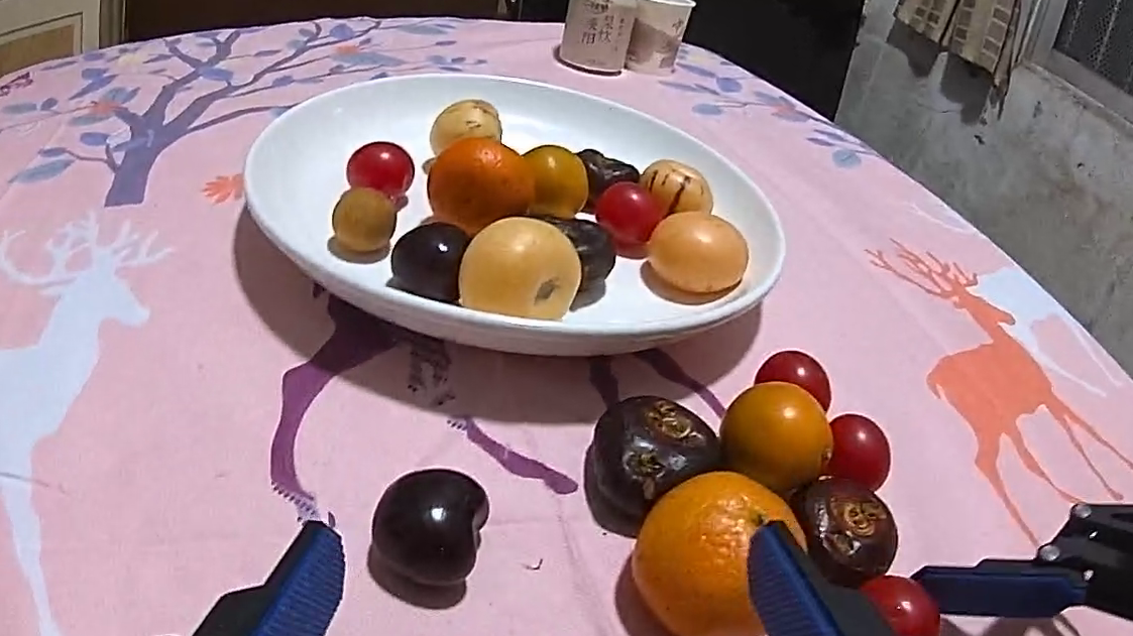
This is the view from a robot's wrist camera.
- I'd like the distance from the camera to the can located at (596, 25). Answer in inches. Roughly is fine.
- 20 inches from the camera.
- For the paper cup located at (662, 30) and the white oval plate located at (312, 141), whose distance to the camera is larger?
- The paper cup, by depth.
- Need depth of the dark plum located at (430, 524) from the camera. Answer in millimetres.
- I'd estimate 148 millimetres.
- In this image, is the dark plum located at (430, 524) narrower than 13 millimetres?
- No
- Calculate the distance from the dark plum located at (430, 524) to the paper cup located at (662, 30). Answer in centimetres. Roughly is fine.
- The distance is about 57 centimetres.
